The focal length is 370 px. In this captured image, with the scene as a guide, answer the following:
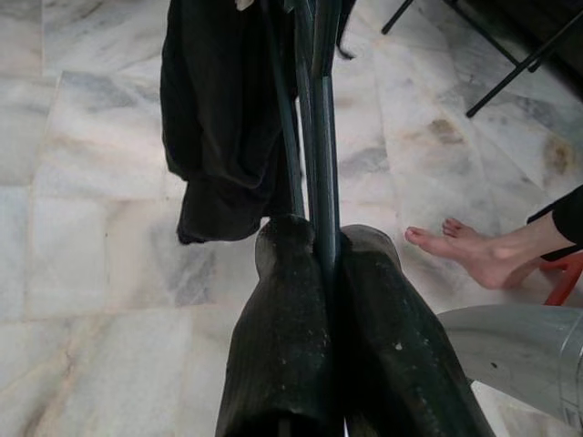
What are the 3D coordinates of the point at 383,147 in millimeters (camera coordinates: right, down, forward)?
(251, -199, 1039)

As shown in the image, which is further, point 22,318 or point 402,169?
point 402,169

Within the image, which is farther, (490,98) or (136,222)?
(490,98)

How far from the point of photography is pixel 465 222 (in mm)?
1007

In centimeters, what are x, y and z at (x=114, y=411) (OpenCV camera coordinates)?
(-32.1, 34.7, 65.9)

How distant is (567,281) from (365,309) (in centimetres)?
107.9

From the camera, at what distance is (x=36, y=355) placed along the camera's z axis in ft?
2.19

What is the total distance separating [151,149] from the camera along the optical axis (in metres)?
0.87

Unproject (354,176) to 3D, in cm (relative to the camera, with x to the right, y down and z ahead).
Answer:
(16.1, -11.2, 97.4)

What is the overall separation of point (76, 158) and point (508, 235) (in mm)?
941

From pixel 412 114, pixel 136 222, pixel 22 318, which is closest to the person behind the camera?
pixel 22 318

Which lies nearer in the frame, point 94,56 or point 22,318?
point 22,318

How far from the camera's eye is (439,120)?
44.98 inches

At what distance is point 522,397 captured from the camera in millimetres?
337

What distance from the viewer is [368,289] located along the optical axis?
0.214 ft

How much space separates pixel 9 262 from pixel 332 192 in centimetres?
85.0

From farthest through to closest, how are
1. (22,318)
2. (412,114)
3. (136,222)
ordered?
(412,114) → (136,222) → (22,318)

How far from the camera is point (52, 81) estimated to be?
34.98 inches

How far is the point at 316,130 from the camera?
0.261ft

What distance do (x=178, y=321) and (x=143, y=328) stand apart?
67mm

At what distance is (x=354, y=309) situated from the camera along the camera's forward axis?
64 mm

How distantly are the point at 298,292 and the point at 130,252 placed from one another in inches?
30.98

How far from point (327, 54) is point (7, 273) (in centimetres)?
85.3
